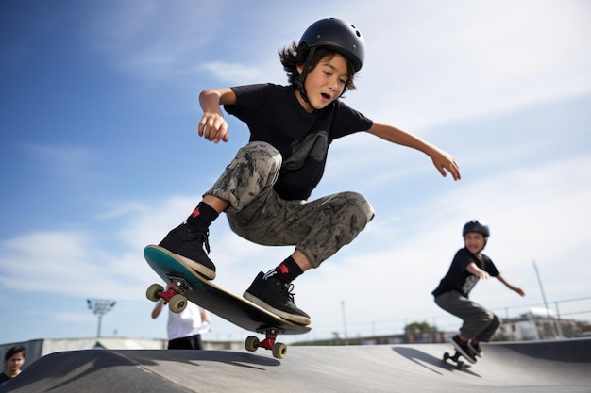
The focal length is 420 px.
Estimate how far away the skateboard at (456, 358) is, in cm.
552.0
